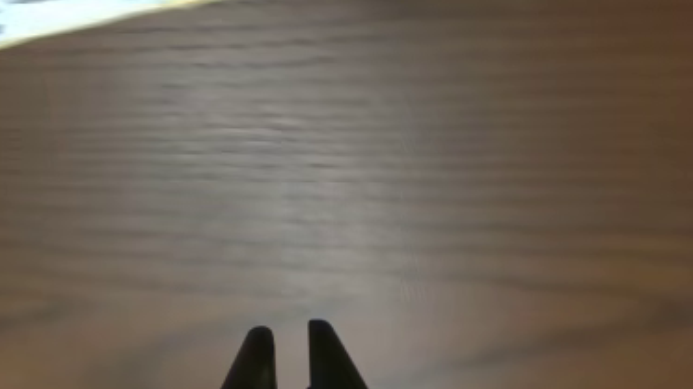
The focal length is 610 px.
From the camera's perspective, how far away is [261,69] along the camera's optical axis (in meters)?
0.144

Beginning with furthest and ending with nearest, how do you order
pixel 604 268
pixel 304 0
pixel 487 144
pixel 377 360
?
pixel 377 360, pixel 604 268, pixel 487 144, pixel 304 0

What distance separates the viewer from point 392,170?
16.1cm

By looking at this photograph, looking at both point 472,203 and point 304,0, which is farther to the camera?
point 472,203

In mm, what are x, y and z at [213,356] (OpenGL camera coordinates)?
(-46, -55, -205)

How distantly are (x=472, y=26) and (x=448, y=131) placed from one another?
0.090 ft

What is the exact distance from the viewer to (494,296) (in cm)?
18.8

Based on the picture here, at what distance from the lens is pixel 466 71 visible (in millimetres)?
146

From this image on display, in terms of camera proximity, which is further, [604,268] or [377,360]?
[377,360]

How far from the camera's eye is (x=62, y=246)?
177 mm

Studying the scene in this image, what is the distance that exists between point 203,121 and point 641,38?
10.5cm

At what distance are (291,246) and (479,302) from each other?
0.196 ft

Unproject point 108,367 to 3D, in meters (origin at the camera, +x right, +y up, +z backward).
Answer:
(-0.084, -0.061, -0.209)

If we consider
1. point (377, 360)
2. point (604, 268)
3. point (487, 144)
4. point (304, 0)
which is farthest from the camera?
point (377, 360)

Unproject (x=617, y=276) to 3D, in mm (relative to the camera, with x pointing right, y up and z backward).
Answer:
(76, -23, -184)

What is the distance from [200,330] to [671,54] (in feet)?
0.504

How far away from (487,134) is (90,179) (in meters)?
0.107

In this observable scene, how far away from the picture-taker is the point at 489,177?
0.163 m

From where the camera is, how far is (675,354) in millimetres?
203

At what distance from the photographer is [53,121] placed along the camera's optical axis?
5.97 inches

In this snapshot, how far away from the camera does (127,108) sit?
0.150 m

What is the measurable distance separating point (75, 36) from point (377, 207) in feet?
0.295
